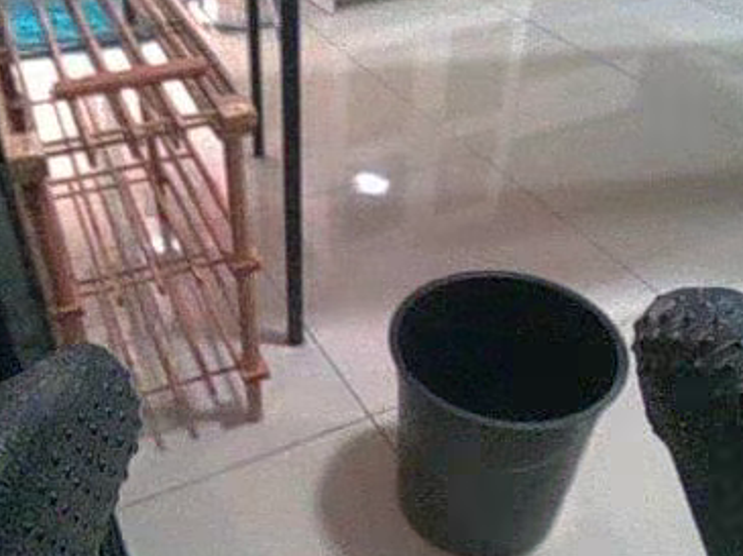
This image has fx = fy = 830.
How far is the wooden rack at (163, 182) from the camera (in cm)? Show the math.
True span ≈ 21.9 cm
Endpoints: (25, 217), (243, 163)
Span in pixels = sqrt((243 - 25)^2 + (217 - 163)^2) = 225 px
Distance = focal length * true span / span in pixels = 830 * 21.9 / 225 = 80.8 cm
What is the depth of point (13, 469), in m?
0.072
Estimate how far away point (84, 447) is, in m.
0.091
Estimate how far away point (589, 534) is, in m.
0.960
